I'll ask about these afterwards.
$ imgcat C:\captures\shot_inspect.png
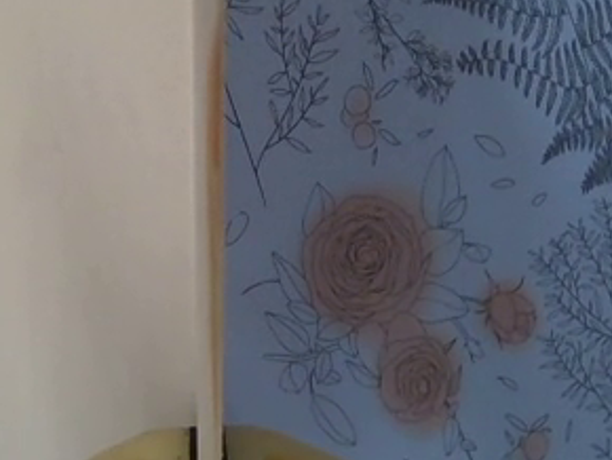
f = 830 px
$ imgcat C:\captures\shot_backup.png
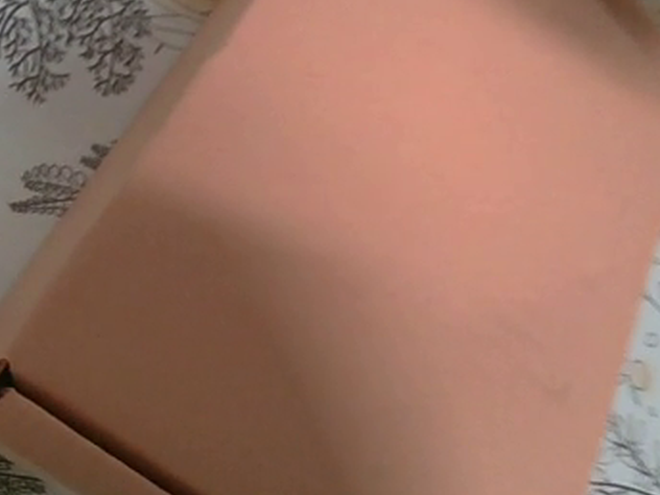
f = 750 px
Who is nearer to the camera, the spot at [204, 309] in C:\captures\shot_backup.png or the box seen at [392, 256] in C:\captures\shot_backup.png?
The spot at [204, 309] in C:\captures\shot_backup.png is closer to the camera.
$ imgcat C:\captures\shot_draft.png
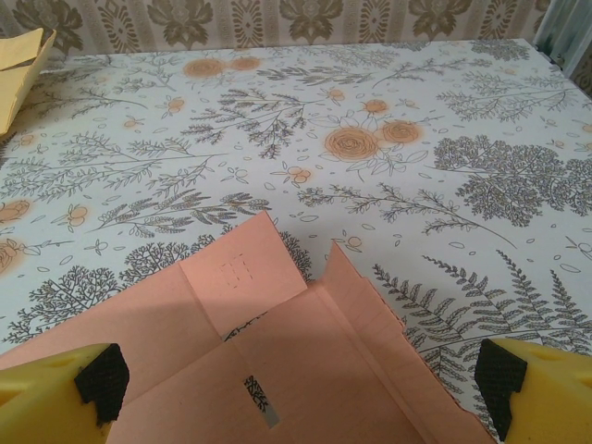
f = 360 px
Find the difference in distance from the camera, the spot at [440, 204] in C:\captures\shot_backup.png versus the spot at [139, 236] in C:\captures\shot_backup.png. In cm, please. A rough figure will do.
It's 3 cm farther away.
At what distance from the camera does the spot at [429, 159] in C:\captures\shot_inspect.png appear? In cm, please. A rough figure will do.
I'd estimate 27 cm.
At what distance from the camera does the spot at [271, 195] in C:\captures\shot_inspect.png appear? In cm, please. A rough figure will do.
About 24 cm.
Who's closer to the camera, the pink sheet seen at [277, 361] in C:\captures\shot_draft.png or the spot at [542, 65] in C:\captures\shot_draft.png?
The pink sheet seen at [277, 361] in C:\captures\shot_draft.png, I think.
